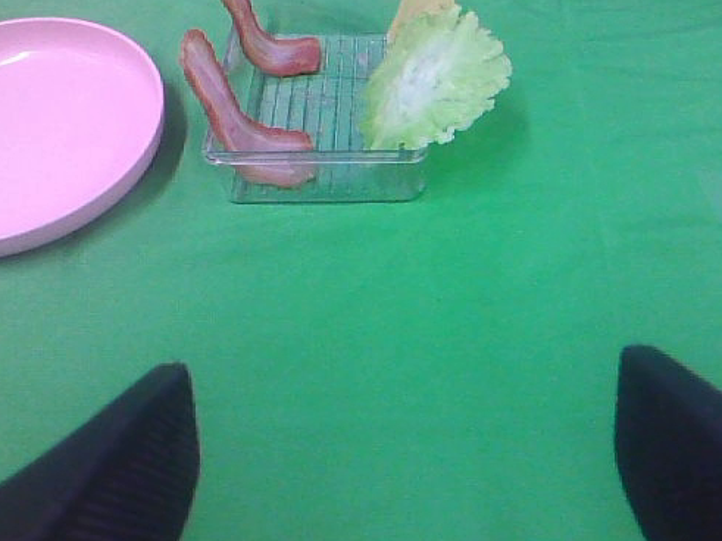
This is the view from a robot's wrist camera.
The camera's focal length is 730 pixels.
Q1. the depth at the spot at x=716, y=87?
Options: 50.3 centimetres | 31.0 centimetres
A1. 50.3 centimetres

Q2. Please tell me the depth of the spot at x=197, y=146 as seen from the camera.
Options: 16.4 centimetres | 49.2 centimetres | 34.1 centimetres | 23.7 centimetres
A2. 49.2 centimetres

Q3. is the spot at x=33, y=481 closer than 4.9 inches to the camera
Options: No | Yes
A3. Yes

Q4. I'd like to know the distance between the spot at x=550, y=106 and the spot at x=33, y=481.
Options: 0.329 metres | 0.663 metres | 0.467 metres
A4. 0.467 metres

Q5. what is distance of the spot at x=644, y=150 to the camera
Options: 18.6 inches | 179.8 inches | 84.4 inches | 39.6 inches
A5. 18.6 inches

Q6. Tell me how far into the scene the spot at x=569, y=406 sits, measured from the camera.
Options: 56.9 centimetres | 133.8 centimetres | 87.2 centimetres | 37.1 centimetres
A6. 37.1 centimetres

